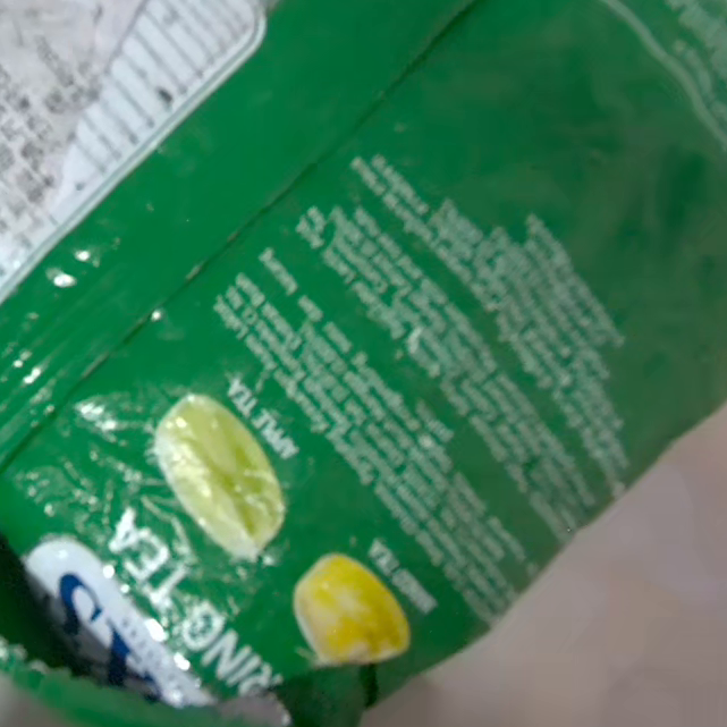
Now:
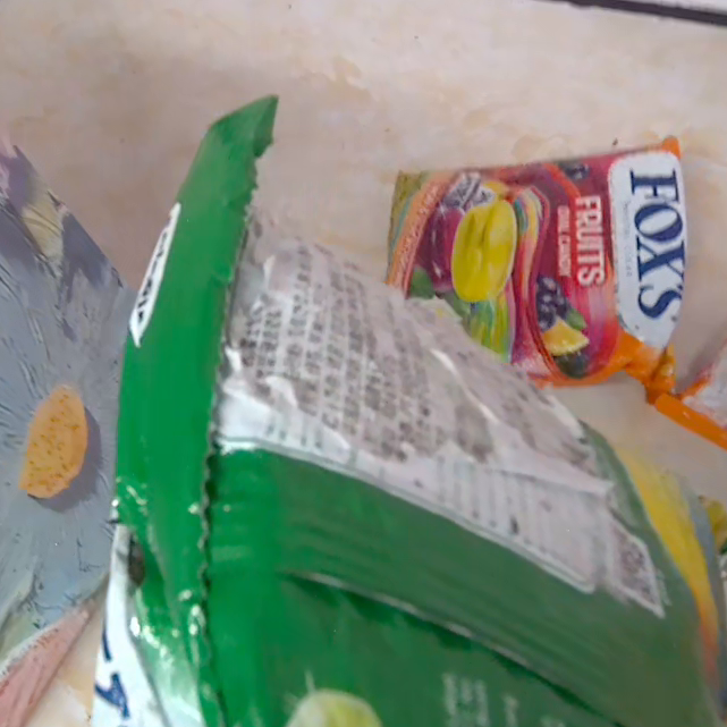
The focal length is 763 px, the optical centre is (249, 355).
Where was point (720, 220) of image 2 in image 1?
out of view
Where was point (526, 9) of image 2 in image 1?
out of view
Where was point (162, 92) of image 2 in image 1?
out of view
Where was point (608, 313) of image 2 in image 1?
out of view
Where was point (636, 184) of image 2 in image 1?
out of view
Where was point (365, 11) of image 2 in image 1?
out of view
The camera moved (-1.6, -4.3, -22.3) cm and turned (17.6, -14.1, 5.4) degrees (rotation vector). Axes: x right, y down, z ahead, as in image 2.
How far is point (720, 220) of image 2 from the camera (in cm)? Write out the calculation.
Match in image 1: out of view, so can't triangulate
Estimated depth ≈ 37.5 cm
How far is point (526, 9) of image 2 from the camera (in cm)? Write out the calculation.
Match in image 1: out of view, so can't triangulate
Estimated depth ≈ 48.9 cm
